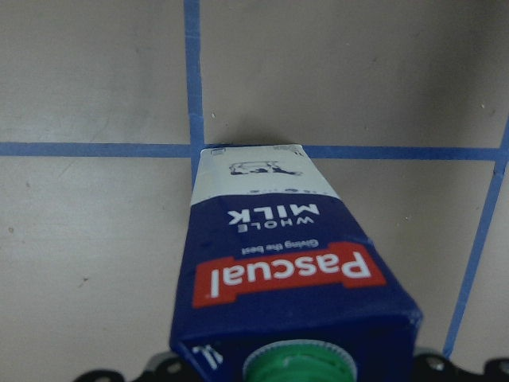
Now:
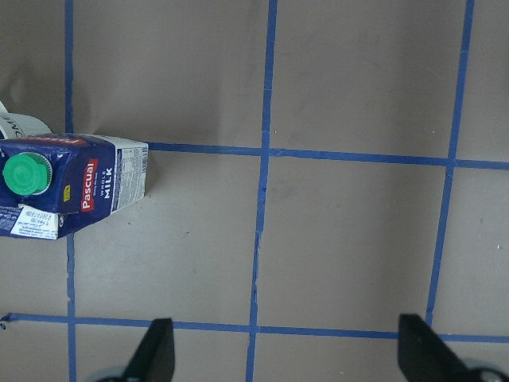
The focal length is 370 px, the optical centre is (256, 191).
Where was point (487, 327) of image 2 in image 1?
out of view
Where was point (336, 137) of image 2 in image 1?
[318, 120]
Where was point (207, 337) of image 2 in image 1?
out of view
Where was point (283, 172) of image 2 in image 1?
hidden
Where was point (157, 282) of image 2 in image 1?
[51, 347]
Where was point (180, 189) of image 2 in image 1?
[60, 216]
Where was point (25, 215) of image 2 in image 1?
out of view
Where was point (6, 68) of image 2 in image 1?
out of view
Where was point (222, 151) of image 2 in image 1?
[122, 153]
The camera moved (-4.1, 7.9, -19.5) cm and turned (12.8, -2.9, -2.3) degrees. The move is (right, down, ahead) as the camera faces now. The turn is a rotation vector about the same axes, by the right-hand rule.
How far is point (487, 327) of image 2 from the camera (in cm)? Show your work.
In image 1: out of view, so can't triangulate
Depth: about 50.8 cm
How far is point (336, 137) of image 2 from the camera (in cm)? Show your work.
In image 1: (318, 120)
Lens distortion: small
Without the rotation = (318, 120) rotated by (-12.8, 2.9, 2.3) degrees = (337, 206)
Disparity in y = 206 - 137 = 69 px
Pixels from centre = 206 - 191 = 15 px
Depth = (focal length * move down - pixels from centre * move ahead) / disparity = (370 * 7.9 - 15 * (-19.5)) / 69 = (2923 - (-292.5)) / 69 = 3215.5 / 69 = 46.6 cm
